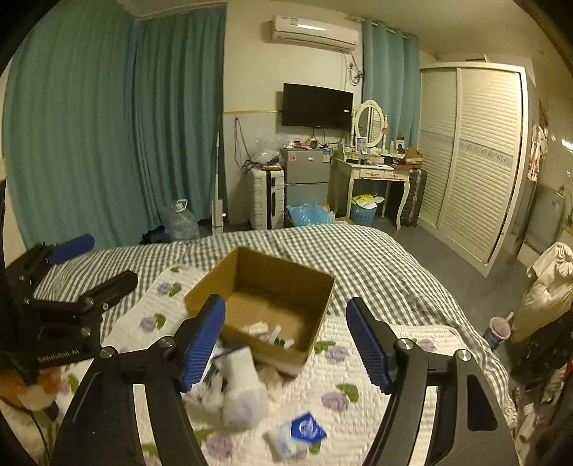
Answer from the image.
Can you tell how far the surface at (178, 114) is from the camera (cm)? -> 168.1 cm
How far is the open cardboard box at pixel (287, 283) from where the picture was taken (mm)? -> 467 mm
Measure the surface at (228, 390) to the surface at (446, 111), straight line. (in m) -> 2.807 m
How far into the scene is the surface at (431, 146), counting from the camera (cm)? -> 201.2 cm
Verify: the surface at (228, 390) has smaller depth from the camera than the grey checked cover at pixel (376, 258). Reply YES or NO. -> YES
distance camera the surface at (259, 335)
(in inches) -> 15.6 in
